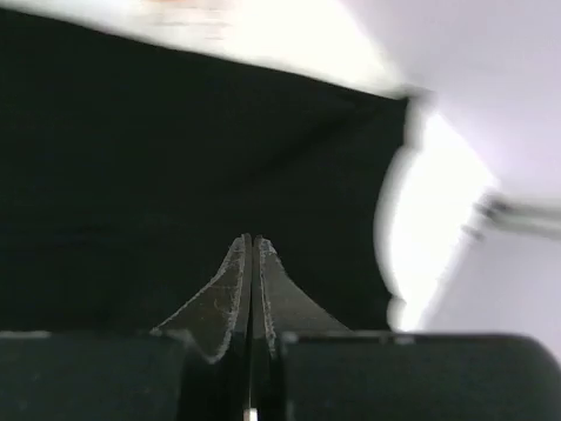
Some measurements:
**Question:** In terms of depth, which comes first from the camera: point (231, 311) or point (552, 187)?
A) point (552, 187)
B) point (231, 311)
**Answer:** B

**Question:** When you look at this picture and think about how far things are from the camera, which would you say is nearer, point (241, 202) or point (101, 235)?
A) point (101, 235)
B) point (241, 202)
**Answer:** A

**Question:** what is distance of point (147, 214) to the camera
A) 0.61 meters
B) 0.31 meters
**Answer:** B

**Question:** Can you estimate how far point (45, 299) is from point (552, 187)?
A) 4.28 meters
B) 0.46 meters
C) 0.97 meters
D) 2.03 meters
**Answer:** B

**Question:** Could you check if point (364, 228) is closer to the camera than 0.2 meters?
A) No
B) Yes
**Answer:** A

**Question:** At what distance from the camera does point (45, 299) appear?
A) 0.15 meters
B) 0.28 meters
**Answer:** B

